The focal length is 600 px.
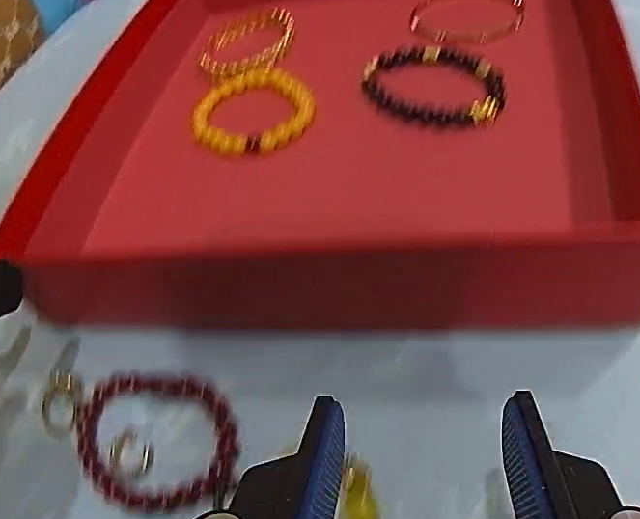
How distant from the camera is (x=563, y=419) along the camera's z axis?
16.5 centimetres

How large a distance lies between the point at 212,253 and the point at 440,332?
3.05 inches

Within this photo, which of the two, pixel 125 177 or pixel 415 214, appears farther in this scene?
pixel 125 177

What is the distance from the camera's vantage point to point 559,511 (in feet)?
0.25

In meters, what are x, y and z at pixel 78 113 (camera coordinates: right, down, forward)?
(-0.118, -0.069, 0.265)

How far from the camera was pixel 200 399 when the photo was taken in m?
0.21

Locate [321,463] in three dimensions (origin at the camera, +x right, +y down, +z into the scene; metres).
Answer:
(0.000, 0.035, 0.099)

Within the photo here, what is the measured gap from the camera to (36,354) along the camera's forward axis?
0.24 metres

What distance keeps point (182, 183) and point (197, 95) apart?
7.0cm

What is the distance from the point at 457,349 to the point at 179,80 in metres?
0.24

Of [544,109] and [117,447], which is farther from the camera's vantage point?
[544,109]

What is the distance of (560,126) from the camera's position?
232mm

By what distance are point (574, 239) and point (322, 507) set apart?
9.2cm

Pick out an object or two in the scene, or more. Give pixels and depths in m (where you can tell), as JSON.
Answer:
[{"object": "dark red bead bracelet", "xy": [158, 440]}, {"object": "red tray", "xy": [322, 286], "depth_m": 0.178}]

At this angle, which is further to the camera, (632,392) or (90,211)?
(90,211)

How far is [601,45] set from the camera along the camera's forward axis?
0.22 metres

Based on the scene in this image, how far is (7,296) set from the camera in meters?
0.19

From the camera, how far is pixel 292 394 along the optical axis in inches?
7.81
